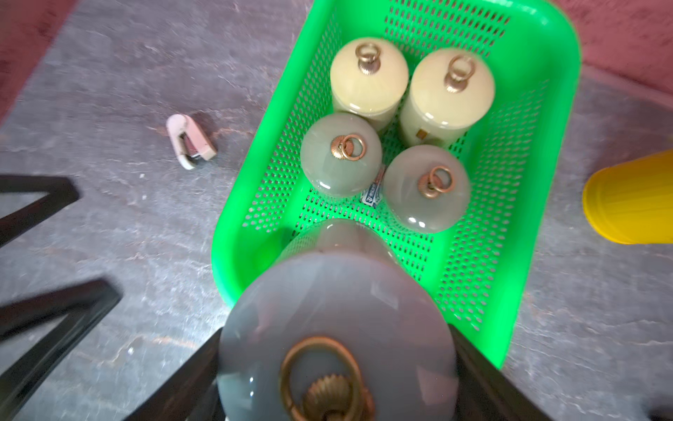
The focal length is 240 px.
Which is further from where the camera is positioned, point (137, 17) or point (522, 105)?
point (137, 17)

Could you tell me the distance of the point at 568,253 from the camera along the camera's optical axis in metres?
0.294

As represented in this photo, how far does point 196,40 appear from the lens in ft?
1.188

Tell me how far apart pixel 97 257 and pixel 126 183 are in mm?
99

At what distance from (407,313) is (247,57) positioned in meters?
0.399

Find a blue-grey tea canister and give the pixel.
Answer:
(339,309)

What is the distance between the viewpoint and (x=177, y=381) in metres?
0.071

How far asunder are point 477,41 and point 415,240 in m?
0.237

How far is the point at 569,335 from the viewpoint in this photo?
28.1 cm

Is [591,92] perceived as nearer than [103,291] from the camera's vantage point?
No

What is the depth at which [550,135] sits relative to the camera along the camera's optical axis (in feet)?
0.720

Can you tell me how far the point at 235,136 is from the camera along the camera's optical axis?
1.108ft

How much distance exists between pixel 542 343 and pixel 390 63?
1.142 feet

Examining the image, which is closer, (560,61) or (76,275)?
(560,61)

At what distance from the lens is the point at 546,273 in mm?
292

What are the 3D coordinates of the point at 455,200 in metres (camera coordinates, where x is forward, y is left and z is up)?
(0.218, -0.114, 0.006)

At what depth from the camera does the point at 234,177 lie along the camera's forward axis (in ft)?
1.079

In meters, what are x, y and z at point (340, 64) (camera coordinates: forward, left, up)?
(0.242, -0.009, 0.136)
